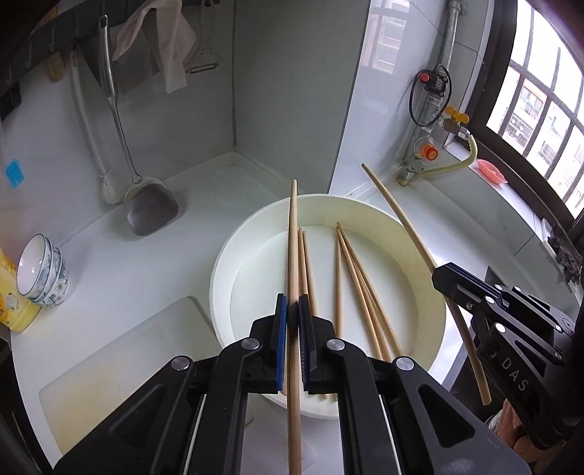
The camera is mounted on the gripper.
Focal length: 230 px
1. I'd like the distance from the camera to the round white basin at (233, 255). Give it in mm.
270 millimetres
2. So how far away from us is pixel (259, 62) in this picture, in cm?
27.5 centimetres
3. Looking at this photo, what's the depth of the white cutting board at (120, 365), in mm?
197 millimetres
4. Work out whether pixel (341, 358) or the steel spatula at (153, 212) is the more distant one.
the steel spatula at (153, 212)
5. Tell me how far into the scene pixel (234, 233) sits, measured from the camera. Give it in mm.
260 millimetres
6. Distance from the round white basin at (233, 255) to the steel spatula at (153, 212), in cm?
18.1 centimetres
